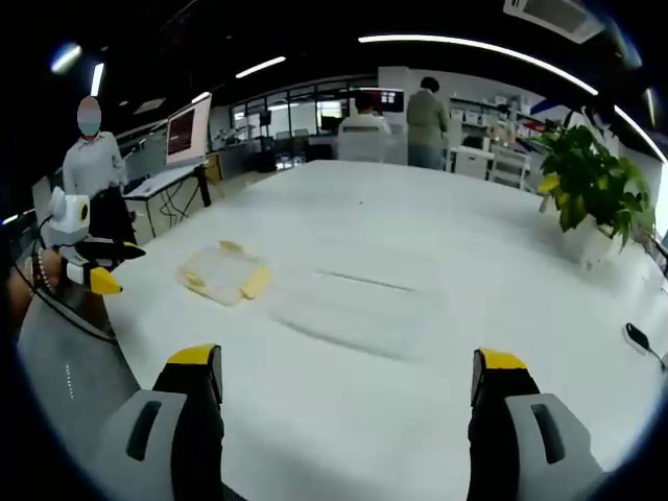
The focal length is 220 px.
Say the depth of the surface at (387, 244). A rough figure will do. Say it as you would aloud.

Three hundred ninety-five millimetres.

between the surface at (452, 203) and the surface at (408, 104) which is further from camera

The surface at (408, 104).

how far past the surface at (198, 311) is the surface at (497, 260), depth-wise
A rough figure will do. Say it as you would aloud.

Seventy-six millimetres.

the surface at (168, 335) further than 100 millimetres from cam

Yes.

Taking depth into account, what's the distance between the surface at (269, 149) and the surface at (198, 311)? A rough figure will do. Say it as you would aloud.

Five thousand three hundred twenty-nine millimetres.

